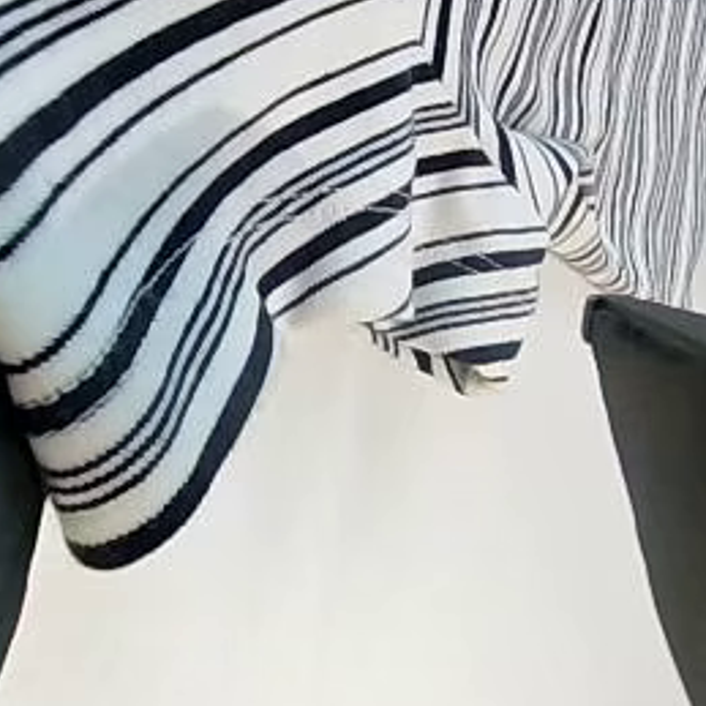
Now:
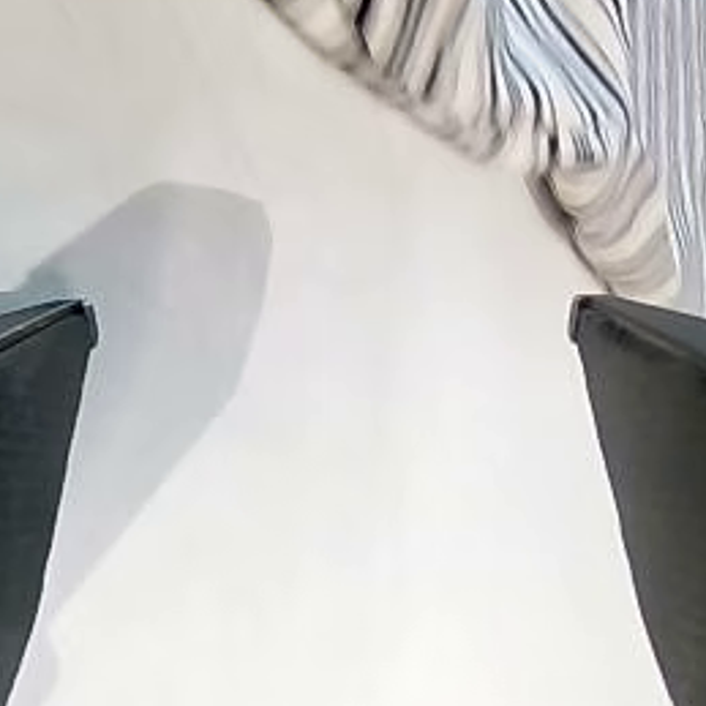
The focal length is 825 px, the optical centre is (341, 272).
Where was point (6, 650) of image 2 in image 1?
on the gripper
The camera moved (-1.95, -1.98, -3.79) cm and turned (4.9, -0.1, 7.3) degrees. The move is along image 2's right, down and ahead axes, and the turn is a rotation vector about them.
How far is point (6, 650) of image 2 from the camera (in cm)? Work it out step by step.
Same point in image 1: it moves with the camera, so can't triangulate
Estimated depth: about 8.2 cm
